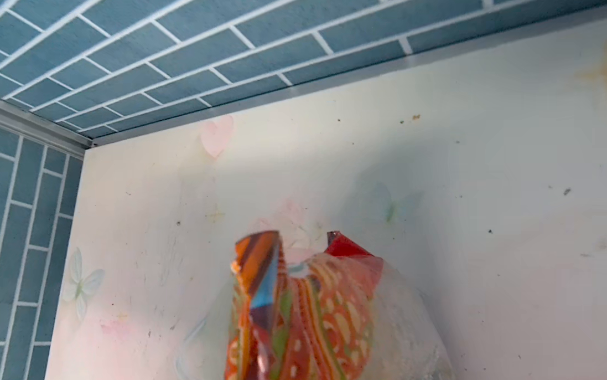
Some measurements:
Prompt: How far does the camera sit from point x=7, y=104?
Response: 0.514 m.

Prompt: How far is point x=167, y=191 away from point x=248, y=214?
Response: 0.143 m.

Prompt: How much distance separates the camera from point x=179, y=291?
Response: 0.421 m.

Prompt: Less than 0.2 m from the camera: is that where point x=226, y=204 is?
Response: No.

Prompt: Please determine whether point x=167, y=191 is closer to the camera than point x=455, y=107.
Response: No.

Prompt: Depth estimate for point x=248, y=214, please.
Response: 0.404 m.

